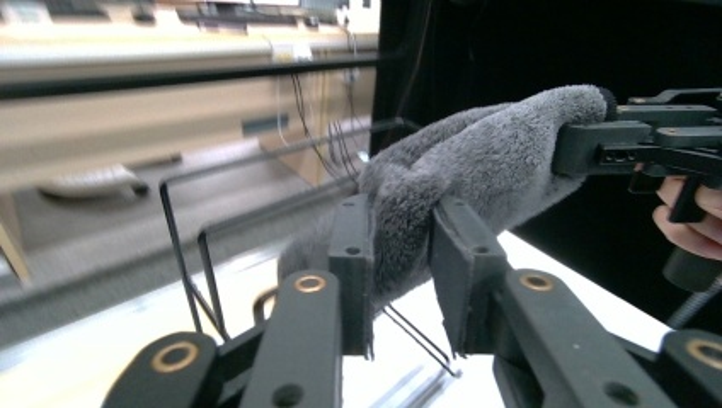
From this vantage point, how far off is point (549, 24)? Answer in cm.

approximately 117.5 cm

depth of the towel at (494, 153)
Answer in cm.

approximately 13.1 cm

how far apart the towel at (494, 153) and point (125, 130)
Answer in cm.

approximately 136.6 cm

